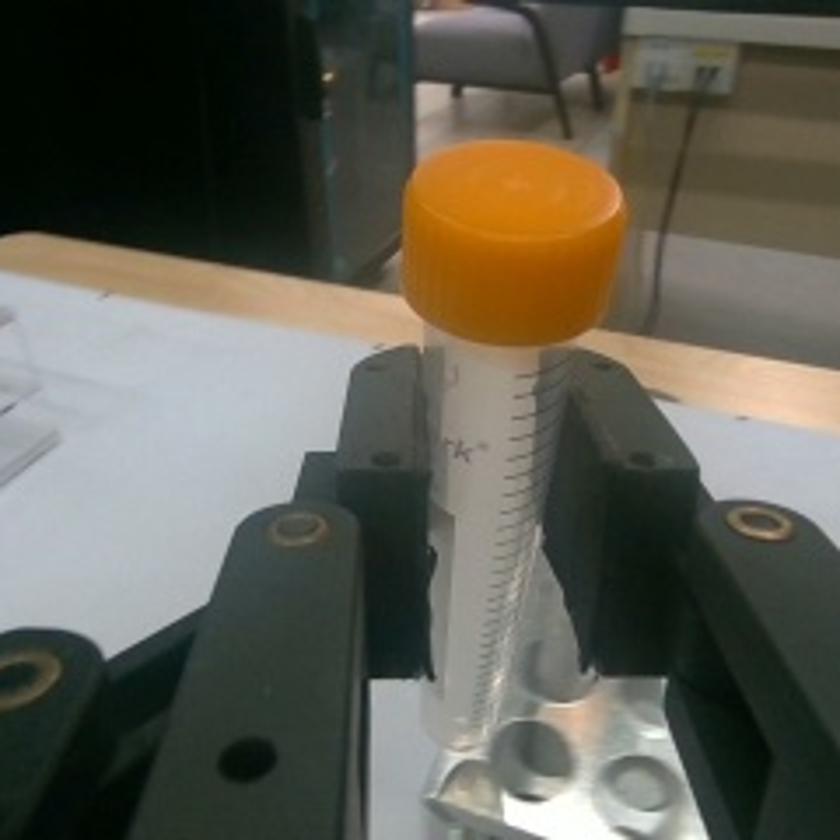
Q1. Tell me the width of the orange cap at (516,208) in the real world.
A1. 2.0 centimeters wide.

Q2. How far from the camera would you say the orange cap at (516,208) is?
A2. Around 6.6 centimeters.

